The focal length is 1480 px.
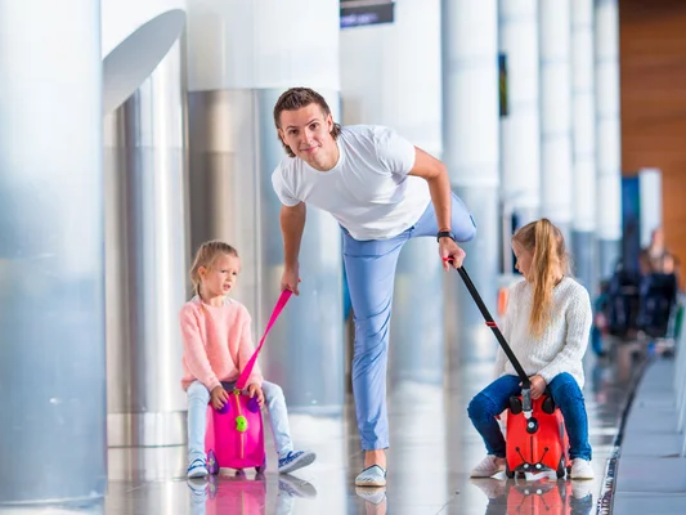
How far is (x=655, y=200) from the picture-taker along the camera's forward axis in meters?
32.2

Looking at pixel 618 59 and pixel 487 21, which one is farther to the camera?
pixel 618 59

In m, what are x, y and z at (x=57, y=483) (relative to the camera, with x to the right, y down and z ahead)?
(-0.92, 0.73, 4.76)

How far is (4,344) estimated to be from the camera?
185 inches

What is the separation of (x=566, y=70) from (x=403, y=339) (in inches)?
495

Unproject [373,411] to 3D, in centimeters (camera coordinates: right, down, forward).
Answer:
(12, 60, 574)

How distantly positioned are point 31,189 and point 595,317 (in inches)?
611

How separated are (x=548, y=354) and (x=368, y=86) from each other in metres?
5.92

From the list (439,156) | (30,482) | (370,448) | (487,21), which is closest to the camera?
(30,482)

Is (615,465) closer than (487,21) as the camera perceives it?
Yes

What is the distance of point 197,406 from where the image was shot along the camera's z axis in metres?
6.18

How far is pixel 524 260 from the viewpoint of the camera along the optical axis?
19.9 feet

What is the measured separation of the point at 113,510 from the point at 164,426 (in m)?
2.68

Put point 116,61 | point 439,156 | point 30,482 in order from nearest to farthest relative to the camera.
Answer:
point 30,482 → point 116,61 → point 439,156

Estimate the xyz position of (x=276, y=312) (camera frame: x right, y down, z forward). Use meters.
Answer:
(-0.28, 0.23, 6.07)

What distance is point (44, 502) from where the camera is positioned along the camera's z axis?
15.5 feet

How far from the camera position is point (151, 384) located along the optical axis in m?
7.84

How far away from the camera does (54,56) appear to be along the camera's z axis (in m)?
4.77

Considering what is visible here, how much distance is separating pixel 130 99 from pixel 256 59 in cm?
87

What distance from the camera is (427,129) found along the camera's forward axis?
38.7ft

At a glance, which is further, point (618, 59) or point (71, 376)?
point (618, 59)

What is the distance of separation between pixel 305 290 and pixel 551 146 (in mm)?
15386

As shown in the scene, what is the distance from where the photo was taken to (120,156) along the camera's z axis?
7837mm
